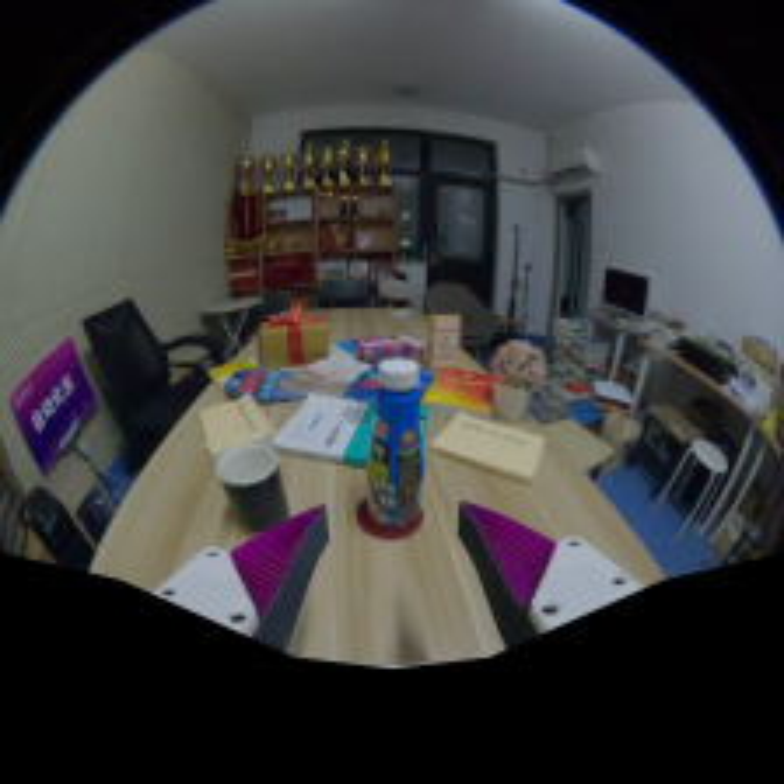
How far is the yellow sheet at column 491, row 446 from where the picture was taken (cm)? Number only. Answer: 51.1
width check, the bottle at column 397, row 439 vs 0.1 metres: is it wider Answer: no
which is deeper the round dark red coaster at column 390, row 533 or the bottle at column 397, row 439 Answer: round dark red coaster
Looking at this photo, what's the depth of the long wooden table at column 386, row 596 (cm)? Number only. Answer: 28.0
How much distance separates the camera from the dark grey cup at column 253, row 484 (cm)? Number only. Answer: 31.3
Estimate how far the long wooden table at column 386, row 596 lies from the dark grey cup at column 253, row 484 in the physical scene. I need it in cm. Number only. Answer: 19.6
